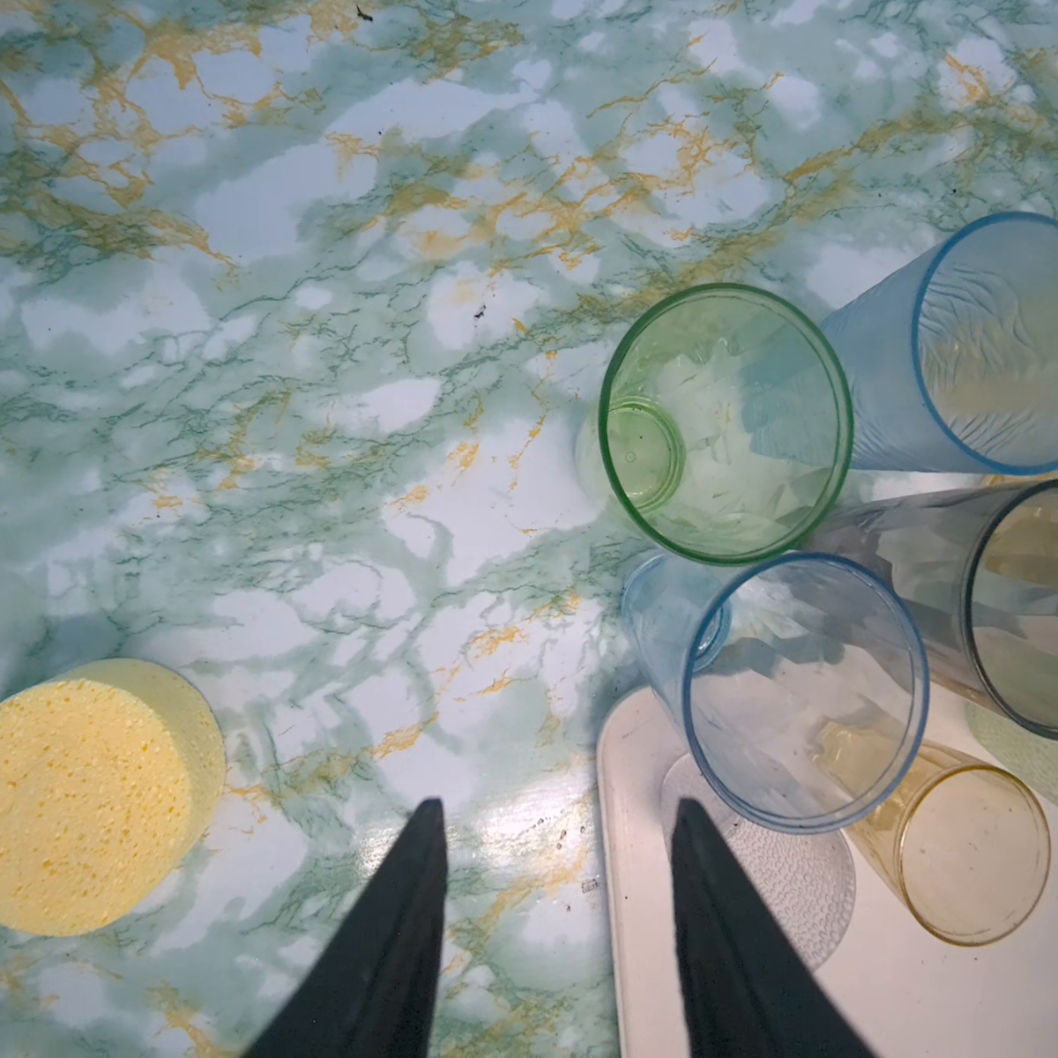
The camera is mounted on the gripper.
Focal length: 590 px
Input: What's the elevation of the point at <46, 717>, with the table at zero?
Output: 1.4 inches
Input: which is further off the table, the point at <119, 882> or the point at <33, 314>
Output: the point at <119, 882>
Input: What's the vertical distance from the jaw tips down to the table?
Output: 8.8 inches
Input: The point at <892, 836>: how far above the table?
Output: 2.9 inches
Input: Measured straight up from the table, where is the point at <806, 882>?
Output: 3.3 inches
